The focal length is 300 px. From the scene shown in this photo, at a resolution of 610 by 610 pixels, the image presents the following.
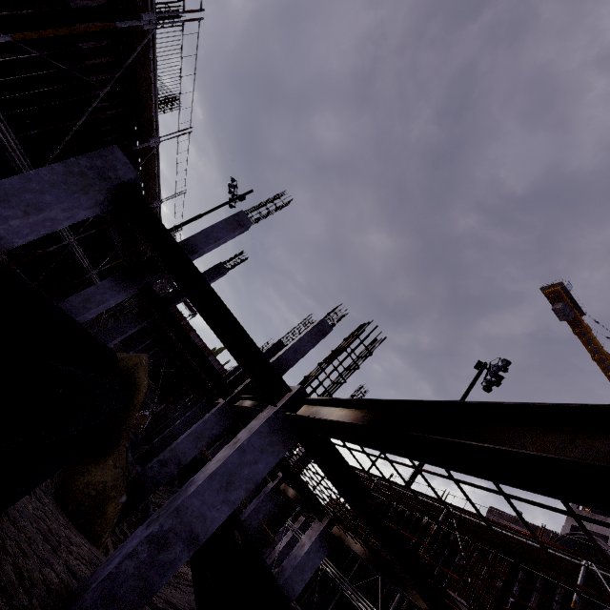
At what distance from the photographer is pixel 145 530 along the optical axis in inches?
160

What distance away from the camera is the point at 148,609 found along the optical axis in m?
5.34

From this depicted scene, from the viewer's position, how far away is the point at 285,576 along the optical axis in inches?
348

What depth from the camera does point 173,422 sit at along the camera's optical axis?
1733cm

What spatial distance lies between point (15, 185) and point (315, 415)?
5.32 metres

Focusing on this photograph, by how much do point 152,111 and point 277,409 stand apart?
421 inches

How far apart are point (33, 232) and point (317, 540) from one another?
10593 millimetres

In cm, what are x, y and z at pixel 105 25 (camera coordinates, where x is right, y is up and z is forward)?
(-448, 628, 684)

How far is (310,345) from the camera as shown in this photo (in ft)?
35.9

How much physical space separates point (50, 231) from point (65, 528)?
5271mm

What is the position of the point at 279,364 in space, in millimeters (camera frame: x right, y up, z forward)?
(-854, -2014, 10312)

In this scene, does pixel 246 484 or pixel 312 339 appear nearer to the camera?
pixel 246 484

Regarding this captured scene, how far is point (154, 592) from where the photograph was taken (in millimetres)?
3748

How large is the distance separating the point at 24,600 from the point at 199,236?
9.00 meters

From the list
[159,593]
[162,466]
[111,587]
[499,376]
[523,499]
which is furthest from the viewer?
[499,376]

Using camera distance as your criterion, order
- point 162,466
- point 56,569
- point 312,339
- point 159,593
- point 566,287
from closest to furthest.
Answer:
point 56,569 → point 159,593 → point 162,466 → point 312,339 → point 566,287

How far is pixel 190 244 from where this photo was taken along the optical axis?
10.1 meters

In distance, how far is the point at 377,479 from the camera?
46.3 feet

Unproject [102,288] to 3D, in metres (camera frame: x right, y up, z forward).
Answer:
(-5.84, 0.48, 8.79)

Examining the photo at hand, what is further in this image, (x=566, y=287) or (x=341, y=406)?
(x=566, y=287)

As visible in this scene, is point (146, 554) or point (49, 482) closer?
point (146, 554)

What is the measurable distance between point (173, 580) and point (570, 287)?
6166 cm

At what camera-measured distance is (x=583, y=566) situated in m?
7.11
